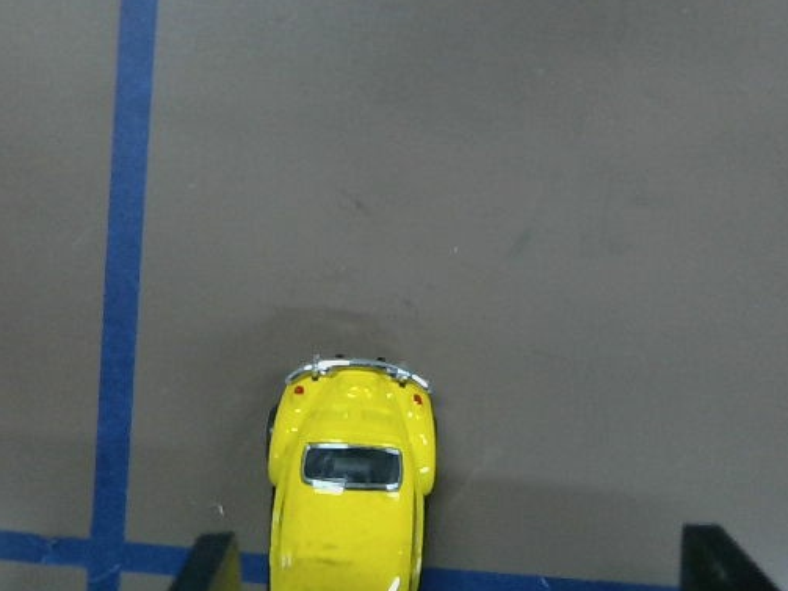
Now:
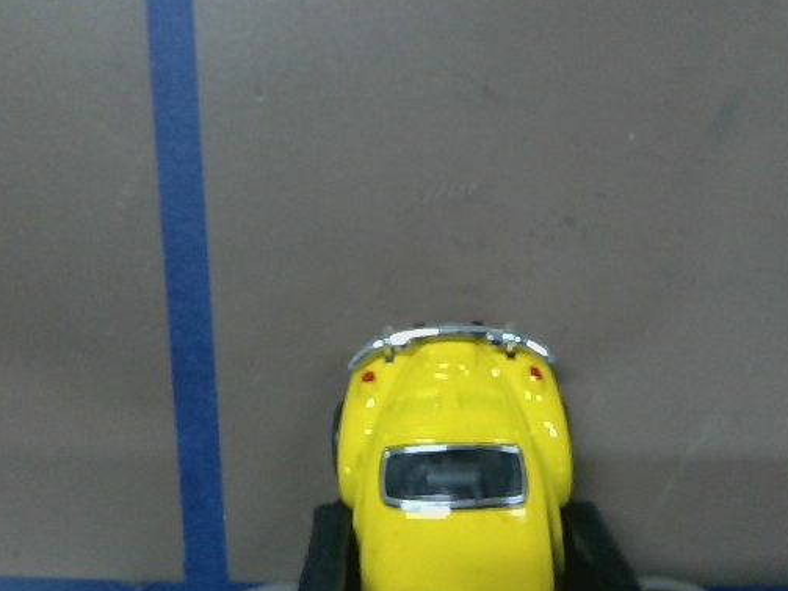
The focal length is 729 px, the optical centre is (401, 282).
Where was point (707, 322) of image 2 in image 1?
[494, 383]
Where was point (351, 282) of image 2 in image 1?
[245, 327]
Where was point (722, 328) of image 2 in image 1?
[504, 388]
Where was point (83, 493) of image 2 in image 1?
[17, 463]
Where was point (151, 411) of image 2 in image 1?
[79, 406]
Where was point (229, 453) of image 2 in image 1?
[137, 444]
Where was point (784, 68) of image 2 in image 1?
[562, 216]
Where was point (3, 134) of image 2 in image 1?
out of view
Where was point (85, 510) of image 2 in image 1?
[16, 477]
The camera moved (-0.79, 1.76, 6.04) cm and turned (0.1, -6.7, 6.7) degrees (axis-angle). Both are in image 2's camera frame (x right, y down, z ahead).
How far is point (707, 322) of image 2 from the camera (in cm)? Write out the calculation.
Match in image 1: (494, 383)
Lens distortion: small
With the camera's turn undone = (494, 383) rotated by (-0.1, 6.7, -6.7) degrees = (594, 370)
Parallax in x = 594 - 707 = -113 px
Pixels from centre = 594 - 401 = 193 px
Depth = (focal length * move right - pixels from centre * move ahead) / parallax = (729 * (-0.79) - 193 * 6.04) / (-113) = (-575.91 - 1165.72) / (-113) = -1741.63 / (-113) = 15.4 cm
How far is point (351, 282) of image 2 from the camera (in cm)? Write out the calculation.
Match in image 1: (245, 327)
Lens distortion: small
With the camera's turn undone = (245, 327) rotated by (-0.1, 6.7, -6.7) degrees = (338, 340)
Parallax in y = 340 - 282 = 58 px
Pixels from centre = 340 - 282 = 58 px
Depth = (focal length * move down - pixels from centre * move ahead) / parallax = (729 * 1.76 - 58 * 6.04) / 58 = (1283.04 - 350.32) / 58 = 932.72 / 58 = 16.1 cm
